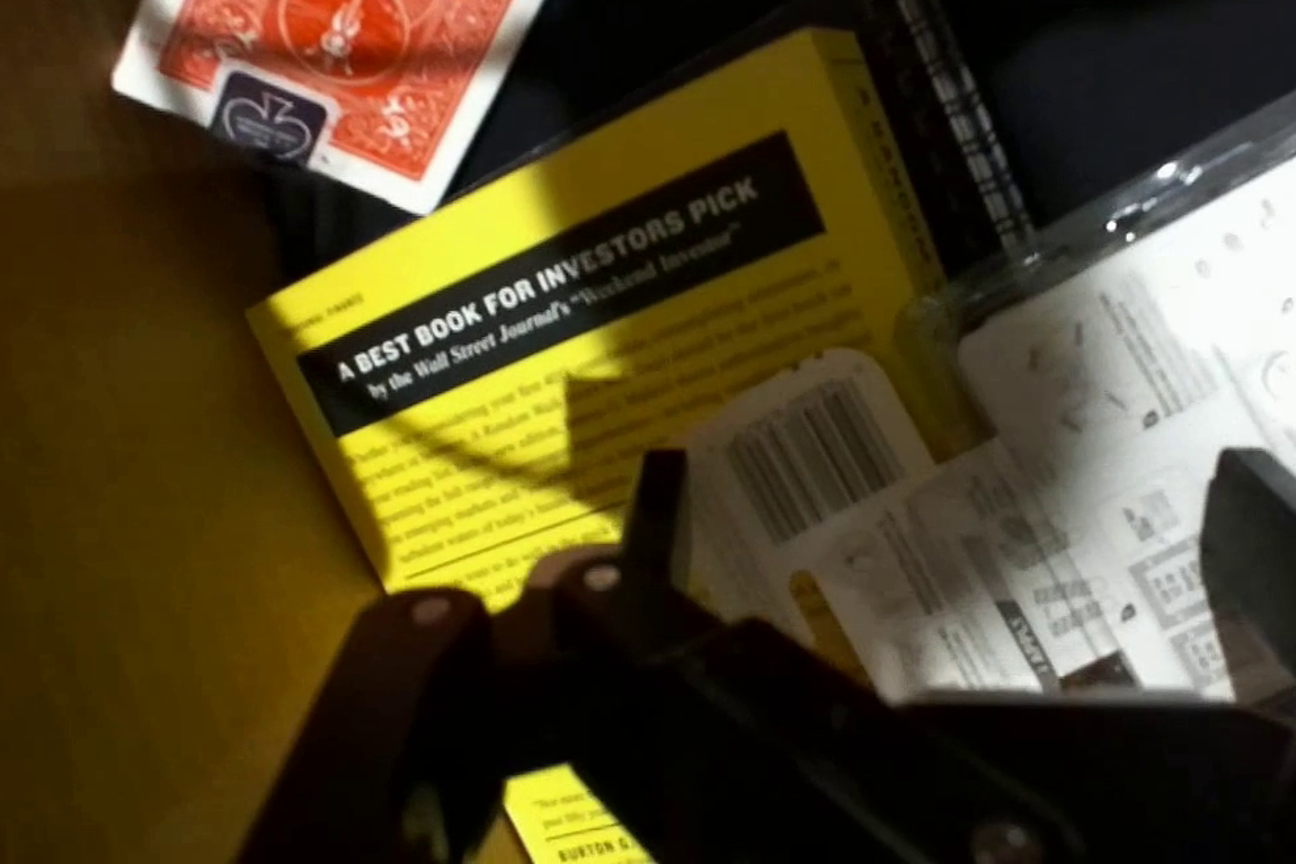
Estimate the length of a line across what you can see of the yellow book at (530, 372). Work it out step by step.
Physical size ~ 13.9 cm
Endpoints: (322, 462), (917, 207)
Size in the image = sqrt((917 - 322)**2 + (462 - 207)**2) = 647 px
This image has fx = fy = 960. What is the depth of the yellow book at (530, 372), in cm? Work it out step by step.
Depth = focal length * physical size / size in the image = 960 * 13.9 / 647 = 20.6 cm
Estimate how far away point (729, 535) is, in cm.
18.8
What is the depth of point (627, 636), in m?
0.104
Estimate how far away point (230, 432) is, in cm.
20.1
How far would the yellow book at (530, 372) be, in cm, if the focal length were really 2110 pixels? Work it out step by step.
Depth = focal length * physical size / size in the image = 2110 * 13.9 / 647 = 45.3 cm
